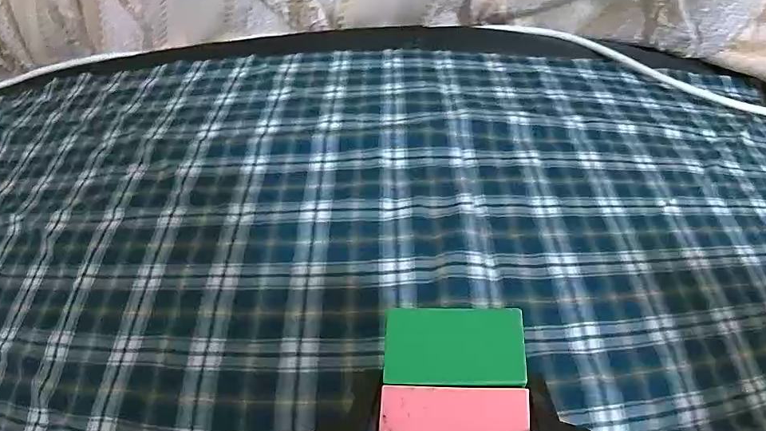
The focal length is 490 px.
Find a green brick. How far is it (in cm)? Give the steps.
Pixel: (455, 346)
Edges: (384, 347), (525, 347)
Size in the image = 525 - 384 = 141 px
True size ~ 3.1 cm
Depth = focal length * true size / size in the image = 490 * 3.1 / 141 = 10.8 cm
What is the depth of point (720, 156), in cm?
30.2
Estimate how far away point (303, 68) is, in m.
0.328
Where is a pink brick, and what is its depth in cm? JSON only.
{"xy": [453, 430], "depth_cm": 9.7}
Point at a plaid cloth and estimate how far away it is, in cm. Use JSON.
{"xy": [130, 314], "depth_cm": 18.0}
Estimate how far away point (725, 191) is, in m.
0.275
